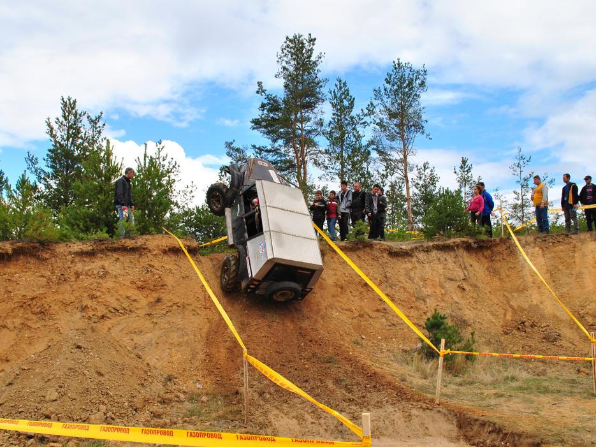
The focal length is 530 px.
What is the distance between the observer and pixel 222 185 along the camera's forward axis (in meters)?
13.2

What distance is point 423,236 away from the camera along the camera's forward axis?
1690 cm

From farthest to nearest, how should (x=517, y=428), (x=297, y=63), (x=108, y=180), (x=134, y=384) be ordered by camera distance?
(x=297, y=63) > (x=108, y=180) > (x=134, y=384) > (x=517, y=428)

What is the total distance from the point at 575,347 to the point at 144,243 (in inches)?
422

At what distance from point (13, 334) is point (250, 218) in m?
5.13

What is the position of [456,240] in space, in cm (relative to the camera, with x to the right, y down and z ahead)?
(471, 49, 1572)

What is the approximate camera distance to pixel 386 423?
798 centimetres

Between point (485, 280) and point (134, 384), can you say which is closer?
point (134, 384)

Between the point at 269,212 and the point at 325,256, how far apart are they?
3.93 metres

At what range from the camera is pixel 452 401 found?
340 inches

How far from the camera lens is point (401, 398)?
8782 millimetres

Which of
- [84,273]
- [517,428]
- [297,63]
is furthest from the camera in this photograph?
[297,63]

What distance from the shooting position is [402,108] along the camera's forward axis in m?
26.7

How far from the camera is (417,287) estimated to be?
1448 cm

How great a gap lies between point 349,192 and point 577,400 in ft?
27.8

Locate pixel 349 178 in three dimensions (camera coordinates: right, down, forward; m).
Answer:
(2.51, -2.17, 25.63)

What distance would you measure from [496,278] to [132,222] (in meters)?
10.2

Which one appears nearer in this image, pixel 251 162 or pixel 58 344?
pixel 58 344

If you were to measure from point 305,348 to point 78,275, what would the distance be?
5.08 m

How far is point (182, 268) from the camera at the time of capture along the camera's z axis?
40.4 ft

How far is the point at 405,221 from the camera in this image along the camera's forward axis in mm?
27740

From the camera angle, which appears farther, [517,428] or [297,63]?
[297,63]

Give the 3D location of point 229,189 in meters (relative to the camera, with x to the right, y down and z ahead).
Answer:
(-1.68, -0.84, 12.81)
